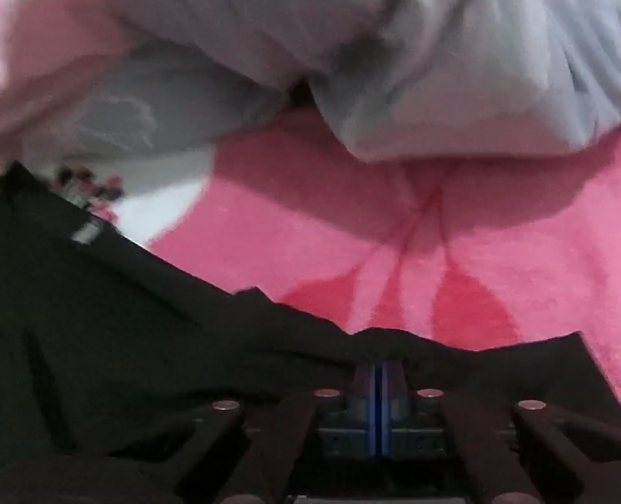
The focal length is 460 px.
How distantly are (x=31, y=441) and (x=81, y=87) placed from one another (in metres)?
0.174

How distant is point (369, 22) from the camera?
0.121m

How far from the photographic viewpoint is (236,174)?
23.3 centimetres

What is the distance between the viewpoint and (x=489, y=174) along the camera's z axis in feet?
0.701

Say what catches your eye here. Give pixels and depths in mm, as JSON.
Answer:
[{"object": "pink bed sheet", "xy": [571, 257], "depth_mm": 183}]

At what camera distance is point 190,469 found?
0.066m

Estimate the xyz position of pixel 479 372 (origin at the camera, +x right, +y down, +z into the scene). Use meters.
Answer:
(0.052, 0.038, 0.135)

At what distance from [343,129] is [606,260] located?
130 millimetres

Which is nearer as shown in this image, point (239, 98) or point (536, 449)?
point (536, 449)

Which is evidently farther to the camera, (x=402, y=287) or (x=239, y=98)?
(x=239, y=98)

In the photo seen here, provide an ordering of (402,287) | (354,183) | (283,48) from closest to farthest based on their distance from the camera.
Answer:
1. (283,48)
2. (402,287)
3. (354,183)

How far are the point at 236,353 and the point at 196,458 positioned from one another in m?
0.098

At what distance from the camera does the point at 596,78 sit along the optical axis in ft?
0.590

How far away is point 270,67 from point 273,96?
0.236ft

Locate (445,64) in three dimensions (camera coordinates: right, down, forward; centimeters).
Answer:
(4.0, -5.8, 13.0)

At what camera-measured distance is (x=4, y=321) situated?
0.190 meters

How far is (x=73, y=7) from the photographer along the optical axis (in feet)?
0.561

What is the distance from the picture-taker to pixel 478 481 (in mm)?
58
